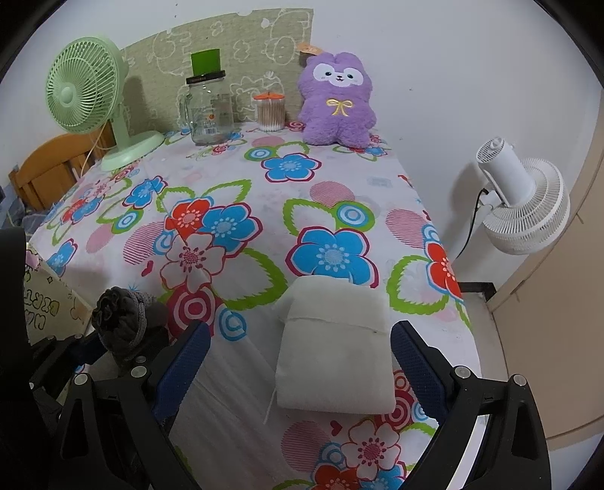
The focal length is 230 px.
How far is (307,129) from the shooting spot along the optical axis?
0.35 m

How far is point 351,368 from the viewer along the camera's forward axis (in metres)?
0.12

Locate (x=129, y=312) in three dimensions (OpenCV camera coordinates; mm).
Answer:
(-102, 32, 108)

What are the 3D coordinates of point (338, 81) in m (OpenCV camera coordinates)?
(0.064, -0.301, 0.306)

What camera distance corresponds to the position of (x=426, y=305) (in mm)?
171

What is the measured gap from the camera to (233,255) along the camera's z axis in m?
0.20

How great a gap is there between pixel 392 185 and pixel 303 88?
0.25m

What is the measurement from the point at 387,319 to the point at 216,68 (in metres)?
0.43

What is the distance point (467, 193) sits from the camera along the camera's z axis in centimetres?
55.8

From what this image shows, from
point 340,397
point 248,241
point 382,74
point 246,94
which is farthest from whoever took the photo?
point 246,94

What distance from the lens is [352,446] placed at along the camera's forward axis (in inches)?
4.13

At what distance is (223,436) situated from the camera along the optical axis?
10.7 cm

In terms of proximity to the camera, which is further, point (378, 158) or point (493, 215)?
point (493, 215)

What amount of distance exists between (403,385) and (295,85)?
1.750ft

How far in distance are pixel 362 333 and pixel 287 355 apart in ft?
0.16

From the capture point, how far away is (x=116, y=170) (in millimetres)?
338

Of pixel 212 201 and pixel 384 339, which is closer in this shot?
pixel 384 339

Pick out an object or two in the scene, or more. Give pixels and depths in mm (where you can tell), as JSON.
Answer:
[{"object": "purple plush toy", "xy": [338, 102], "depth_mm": 316}, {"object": "glass jar", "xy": [208, 109]}, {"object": "green fan", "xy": [91, 98]}, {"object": "counter", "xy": [264, 181], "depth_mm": 279}, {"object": "white fan", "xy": [525, 204]}]
